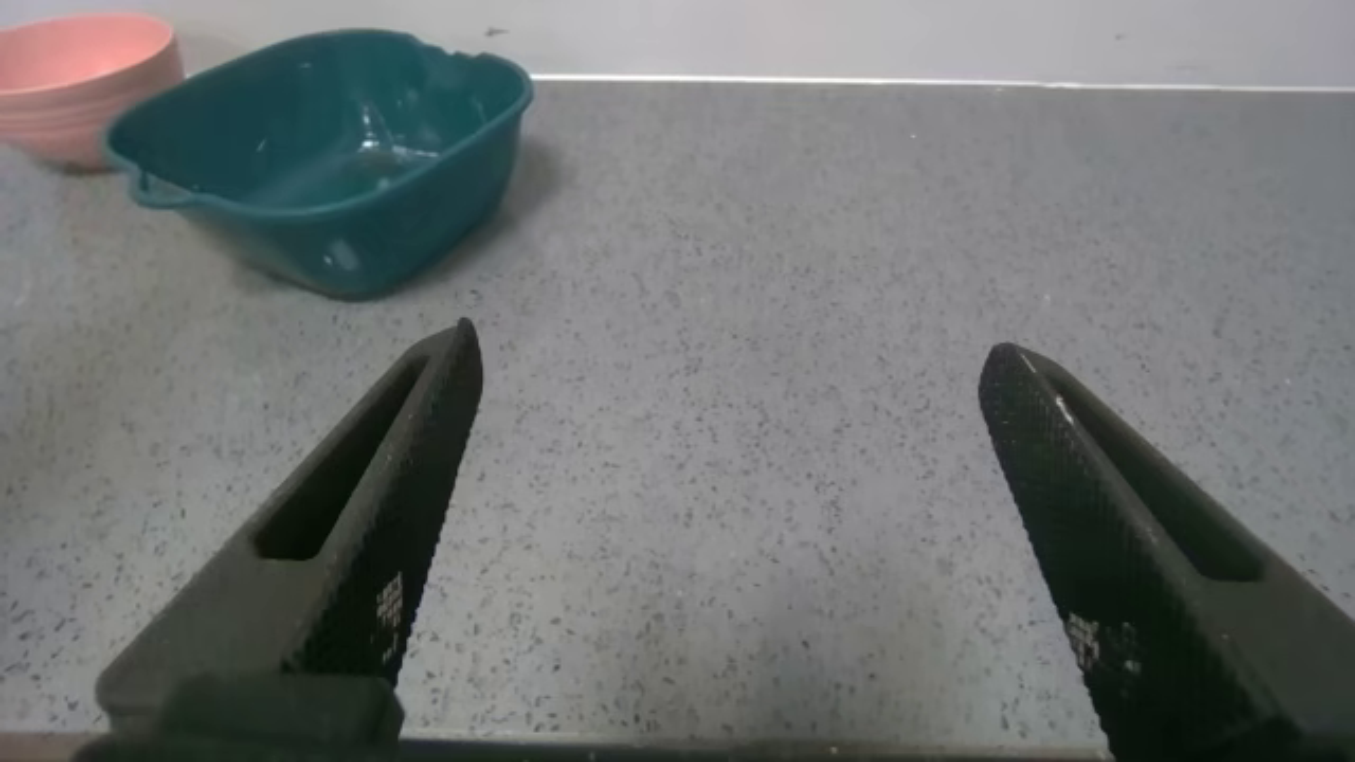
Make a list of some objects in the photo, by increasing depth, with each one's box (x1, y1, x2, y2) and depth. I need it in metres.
- teal plastic bowl: [106, 30, 534, 298]; 0.494 m
- pink bowl: [0, 13, 184, 169]; 0.523 m

